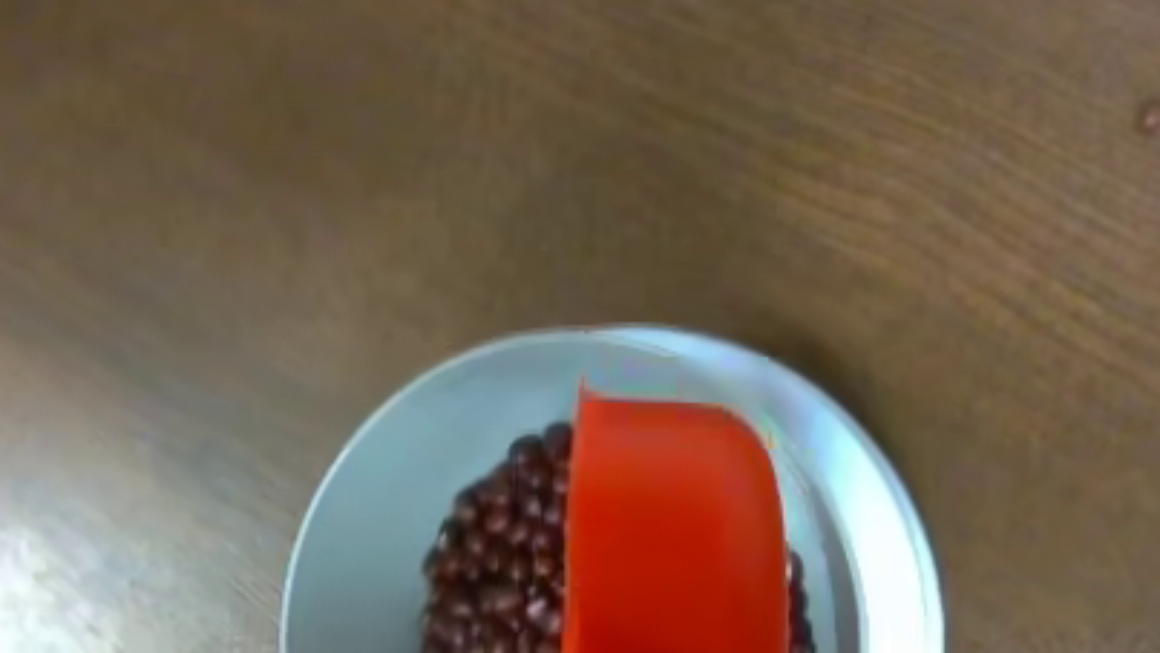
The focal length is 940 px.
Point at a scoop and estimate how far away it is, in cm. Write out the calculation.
Location: (677, 548)
Opposite edges: (569, 593), (787, 605)
Size in the image = sqrt((787 - 569)**2 + (605 - 593)**2) = 218 px
Actual size ~ 2.7 cm
Depth = focal length * actual size / size in the image = 940 * 2.7 / 218 = 11.6 cm
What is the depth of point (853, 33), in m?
0.274
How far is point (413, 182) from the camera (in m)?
0.309
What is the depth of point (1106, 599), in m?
0.228
